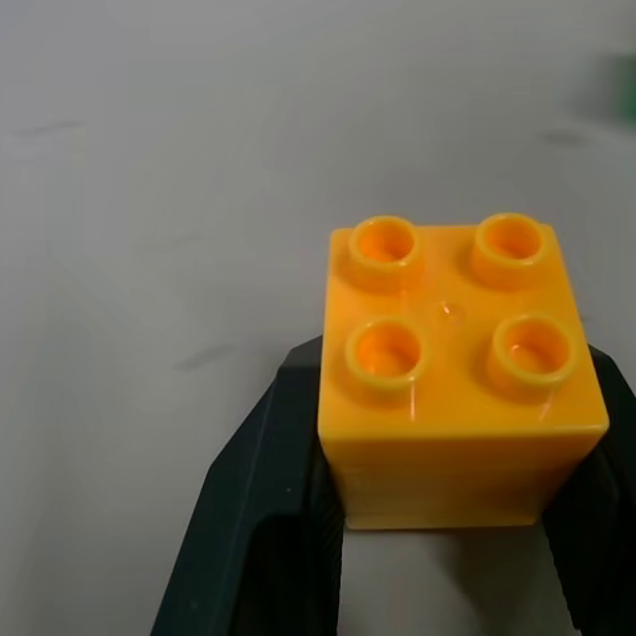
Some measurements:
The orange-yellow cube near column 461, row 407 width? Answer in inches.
It measures about 1.4 inches.

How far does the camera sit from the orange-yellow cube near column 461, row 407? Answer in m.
0.062 metres, roughly.

